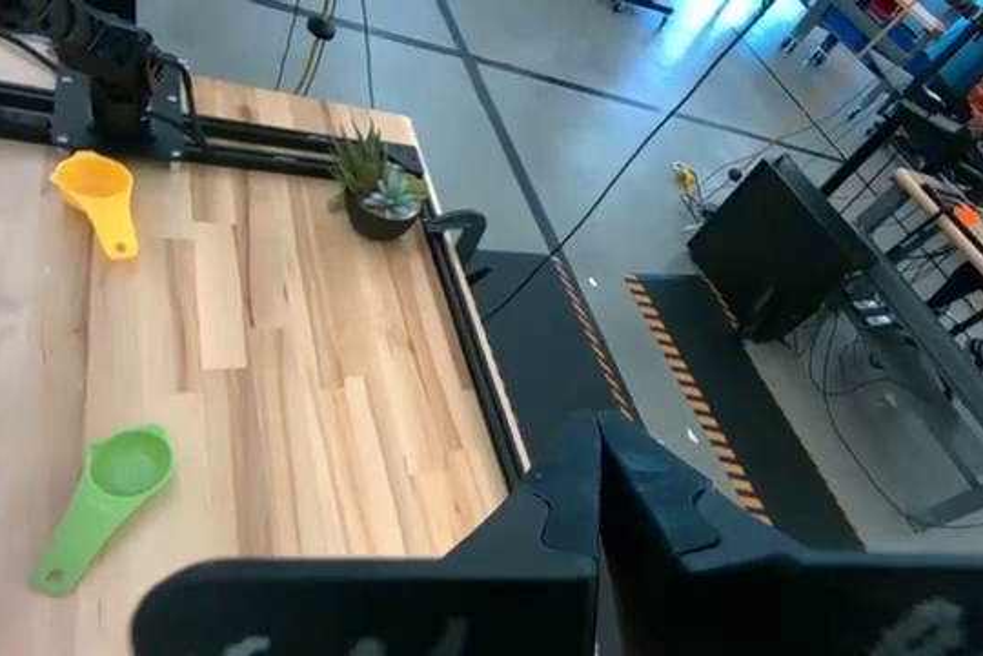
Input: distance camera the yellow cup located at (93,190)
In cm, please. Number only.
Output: 64.2
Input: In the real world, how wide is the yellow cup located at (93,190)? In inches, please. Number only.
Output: 2.5
